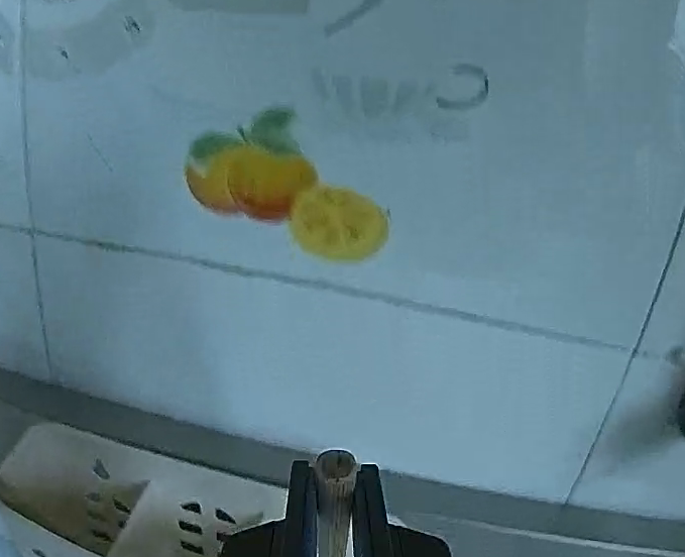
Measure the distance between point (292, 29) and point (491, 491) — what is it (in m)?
0.27

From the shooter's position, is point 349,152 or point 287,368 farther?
point 287,368

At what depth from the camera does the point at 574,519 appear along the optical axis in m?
0.32

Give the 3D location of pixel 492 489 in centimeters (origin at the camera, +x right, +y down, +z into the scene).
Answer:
(8.8, 12.1, 33.8)

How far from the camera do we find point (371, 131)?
0.875 ft

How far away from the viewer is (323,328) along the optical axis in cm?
31.4

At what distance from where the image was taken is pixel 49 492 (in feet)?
0.92

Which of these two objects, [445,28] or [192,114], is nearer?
[445,28]

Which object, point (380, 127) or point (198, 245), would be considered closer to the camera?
point (380, 127)

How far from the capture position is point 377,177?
0.901 feet

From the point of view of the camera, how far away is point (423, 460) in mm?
339

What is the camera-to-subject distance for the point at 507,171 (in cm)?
26.2

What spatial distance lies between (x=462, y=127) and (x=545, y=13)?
2.43 inches

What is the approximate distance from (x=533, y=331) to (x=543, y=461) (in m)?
0.08

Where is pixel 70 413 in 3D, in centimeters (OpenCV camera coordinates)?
(-17.1, 8.3, 35.8)

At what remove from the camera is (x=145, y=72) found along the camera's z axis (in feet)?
0.89

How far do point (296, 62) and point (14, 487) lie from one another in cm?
23.9
